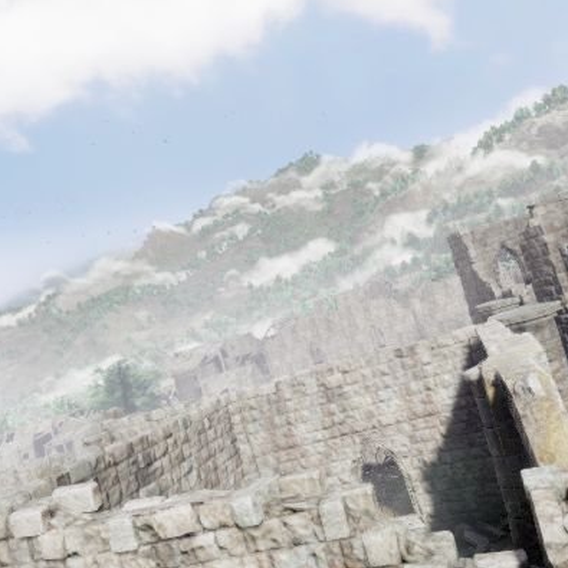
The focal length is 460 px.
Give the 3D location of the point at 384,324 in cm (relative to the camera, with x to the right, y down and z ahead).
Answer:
(1222, 495, 5340)

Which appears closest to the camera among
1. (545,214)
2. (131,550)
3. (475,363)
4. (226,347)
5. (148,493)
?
(131,550)

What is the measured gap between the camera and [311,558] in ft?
19.1

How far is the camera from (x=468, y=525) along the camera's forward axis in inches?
531

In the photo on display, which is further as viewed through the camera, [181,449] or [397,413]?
[397,413]

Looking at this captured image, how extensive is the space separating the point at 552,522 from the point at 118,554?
5.87 metres

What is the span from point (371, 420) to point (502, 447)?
639 centimetres

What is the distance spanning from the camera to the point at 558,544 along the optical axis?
4.55m

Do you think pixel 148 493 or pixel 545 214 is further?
pixel 545 214

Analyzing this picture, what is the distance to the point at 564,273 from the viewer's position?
13844 mm

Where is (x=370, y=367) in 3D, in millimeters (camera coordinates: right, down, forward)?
(2957, 2831, 15036)

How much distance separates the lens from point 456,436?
46.3 feet

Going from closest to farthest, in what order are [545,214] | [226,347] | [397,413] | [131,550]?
1. [131,550]
2. [397,413]
3. [545,214]
4. [226,347]

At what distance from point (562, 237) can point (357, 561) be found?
12.8 m

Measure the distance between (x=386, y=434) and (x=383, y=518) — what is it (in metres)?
9.45

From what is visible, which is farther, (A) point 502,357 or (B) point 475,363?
(B) point 475,363

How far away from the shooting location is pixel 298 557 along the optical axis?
5899 mm

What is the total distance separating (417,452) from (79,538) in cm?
1069

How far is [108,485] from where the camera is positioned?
11.0m

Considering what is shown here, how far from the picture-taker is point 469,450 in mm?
13945

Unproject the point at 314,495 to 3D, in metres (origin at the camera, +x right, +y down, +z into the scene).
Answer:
(0.45, 2.92, 6.23)

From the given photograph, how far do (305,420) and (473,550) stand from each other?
6462mm

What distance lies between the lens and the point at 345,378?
15352 millimetres
